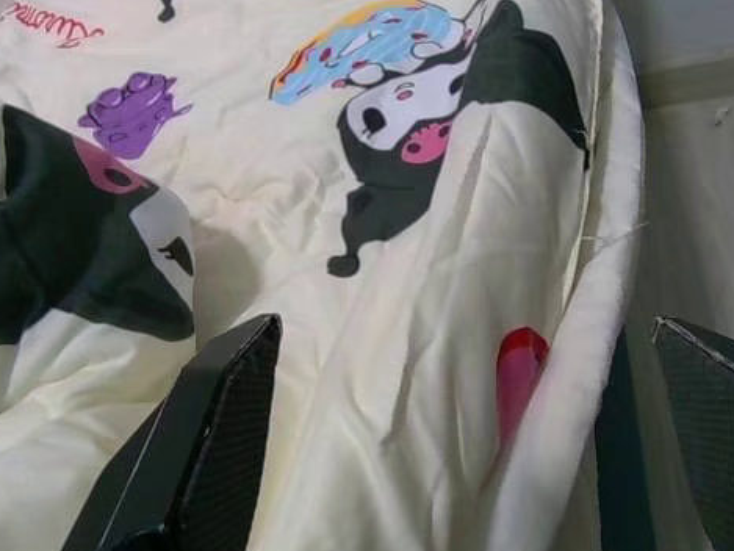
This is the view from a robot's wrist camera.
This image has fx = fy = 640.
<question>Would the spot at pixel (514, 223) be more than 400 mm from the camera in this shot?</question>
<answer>No.</answer>
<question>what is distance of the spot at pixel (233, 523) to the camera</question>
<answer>85 mm.</answer>
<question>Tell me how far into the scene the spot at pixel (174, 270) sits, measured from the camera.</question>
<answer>305 mm.</answer>
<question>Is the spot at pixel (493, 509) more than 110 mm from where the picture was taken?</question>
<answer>Yes.</answer>
